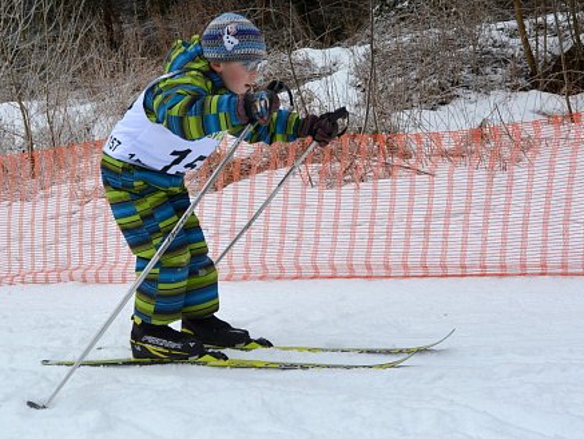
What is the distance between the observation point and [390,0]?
1133 centimetres

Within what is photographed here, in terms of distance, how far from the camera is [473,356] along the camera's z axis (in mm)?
3196

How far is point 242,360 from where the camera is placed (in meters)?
3.28

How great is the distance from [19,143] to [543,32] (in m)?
8.13

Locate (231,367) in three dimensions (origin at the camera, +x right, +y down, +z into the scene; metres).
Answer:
(-0.26, 0.64, 3.26)

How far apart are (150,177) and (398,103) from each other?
642 cm

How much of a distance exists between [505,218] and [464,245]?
20.8 inches

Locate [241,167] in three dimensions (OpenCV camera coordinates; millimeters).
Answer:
(-559, -569, 8168)

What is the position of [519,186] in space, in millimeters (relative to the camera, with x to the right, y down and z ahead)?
(2000, -288, 6416)

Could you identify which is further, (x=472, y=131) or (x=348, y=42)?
(x=348, y=42)

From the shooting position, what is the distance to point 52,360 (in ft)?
11.6

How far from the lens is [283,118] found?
3.33 metres

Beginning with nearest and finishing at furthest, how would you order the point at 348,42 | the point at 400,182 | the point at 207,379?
the point at 207,379, the point at 400,182, the point at 348,42

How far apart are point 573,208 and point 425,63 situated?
15.3 ft

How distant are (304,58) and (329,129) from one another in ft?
27.3

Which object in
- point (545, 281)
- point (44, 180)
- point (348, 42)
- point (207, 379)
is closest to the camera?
point (207, 379)

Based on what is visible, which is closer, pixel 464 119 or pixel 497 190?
pixel 497 190

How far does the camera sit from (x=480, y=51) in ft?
34.0

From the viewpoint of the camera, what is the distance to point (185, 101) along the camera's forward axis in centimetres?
286

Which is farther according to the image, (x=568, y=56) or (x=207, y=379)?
(x=568, y=56)

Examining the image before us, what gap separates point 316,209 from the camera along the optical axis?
6802 millimetres

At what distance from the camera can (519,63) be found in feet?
34.3

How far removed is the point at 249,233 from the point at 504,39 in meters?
6.30
